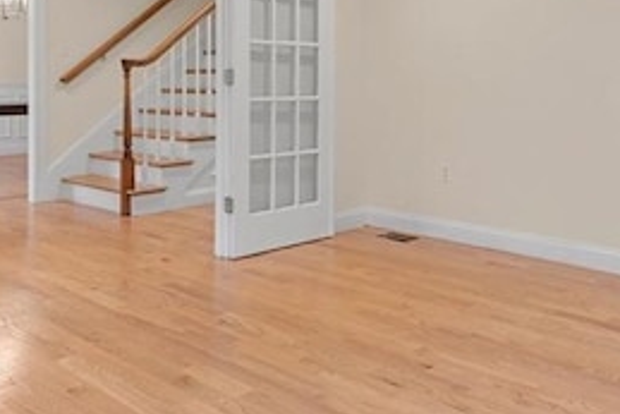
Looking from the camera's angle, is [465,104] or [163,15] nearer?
[465,104]

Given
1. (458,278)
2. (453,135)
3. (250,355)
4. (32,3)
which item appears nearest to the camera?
(250,355)

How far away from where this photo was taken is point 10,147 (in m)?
9.27

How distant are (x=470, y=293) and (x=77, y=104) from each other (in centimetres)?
419

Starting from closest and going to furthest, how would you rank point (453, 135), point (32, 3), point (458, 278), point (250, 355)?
point (250, 355)
point (458, 278)
point (453, 135)
point (32, 3)

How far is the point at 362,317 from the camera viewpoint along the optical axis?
3.09 meters

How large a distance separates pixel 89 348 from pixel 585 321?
81.6 inches

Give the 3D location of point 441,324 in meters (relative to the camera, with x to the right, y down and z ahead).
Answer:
(0.59, 0.50, 2.96)

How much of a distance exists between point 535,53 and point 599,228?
1.09 meters

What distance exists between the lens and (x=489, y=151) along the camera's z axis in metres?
4.12

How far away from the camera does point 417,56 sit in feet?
14.5

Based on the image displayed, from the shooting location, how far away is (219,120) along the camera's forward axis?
13.3ft

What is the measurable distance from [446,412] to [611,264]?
190 centimetres

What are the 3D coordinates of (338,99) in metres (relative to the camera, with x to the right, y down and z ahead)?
(0.22, -0.78, 4.61)

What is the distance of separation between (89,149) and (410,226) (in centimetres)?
319

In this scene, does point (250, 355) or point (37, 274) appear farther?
point (37, 274)

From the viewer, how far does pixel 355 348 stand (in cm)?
275

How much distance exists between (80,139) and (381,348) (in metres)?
4.31

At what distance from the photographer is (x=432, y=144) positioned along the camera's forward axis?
4.45 m

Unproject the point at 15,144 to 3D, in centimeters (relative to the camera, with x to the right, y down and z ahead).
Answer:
(-384, -91, 930)

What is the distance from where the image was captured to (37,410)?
2358 mm

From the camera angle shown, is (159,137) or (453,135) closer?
(453,135)

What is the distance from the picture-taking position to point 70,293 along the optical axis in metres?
3.54
